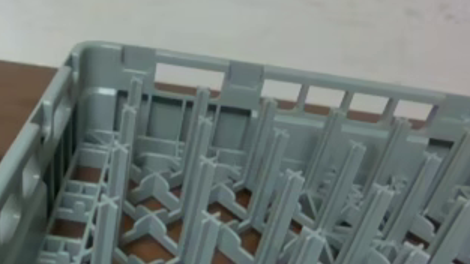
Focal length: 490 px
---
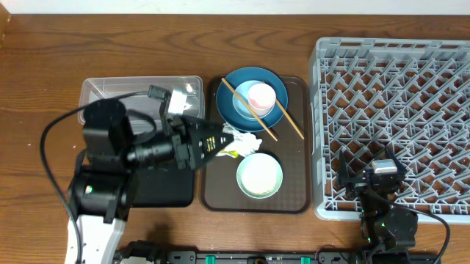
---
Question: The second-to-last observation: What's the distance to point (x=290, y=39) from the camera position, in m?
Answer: About 0.61 m.

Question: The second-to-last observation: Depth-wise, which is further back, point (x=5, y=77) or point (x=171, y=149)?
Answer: Point (x=5, y=77), by depth.

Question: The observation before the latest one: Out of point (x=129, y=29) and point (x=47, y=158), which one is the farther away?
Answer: Point (x=129, y=29) is more distant.

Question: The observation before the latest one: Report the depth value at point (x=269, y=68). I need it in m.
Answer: Around 0.44 m.

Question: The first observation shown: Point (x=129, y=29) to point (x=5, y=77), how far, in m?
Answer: I get 0.16 m.

